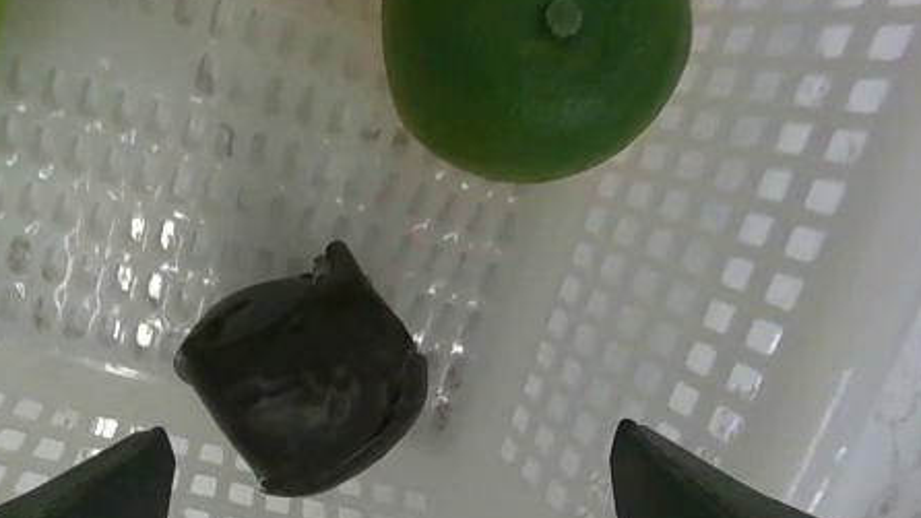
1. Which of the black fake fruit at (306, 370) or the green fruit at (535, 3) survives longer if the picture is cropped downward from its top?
The black fake fruit.
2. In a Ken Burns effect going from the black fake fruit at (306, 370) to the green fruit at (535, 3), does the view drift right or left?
Right.
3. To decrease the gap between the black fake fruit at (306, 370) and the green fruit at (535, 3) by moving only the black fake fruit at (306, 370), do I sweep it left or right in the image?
Right.
